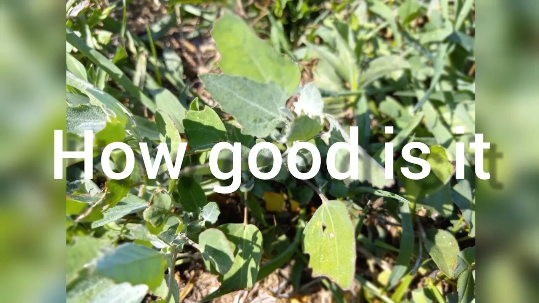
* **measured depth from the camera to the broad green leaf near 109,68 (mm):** 349
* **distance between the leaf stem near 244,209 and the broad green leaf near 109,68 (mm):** 113
